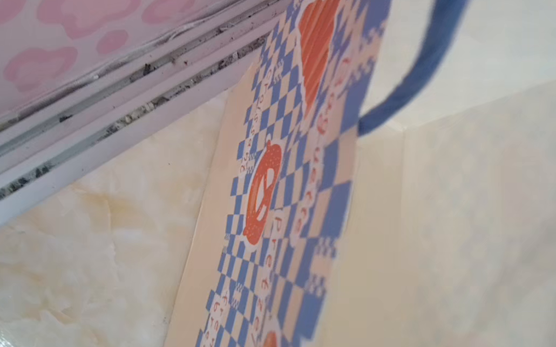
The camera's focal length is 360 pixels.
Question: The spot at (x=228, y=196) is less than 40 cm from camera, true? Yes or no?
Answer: Yes.

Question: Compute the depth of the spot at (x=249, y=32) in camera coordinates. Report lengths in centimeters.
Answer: 39.6 cm.

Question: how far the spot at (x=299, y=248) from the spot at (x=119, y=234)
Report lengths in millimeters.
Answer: Straight line: 272 mm.

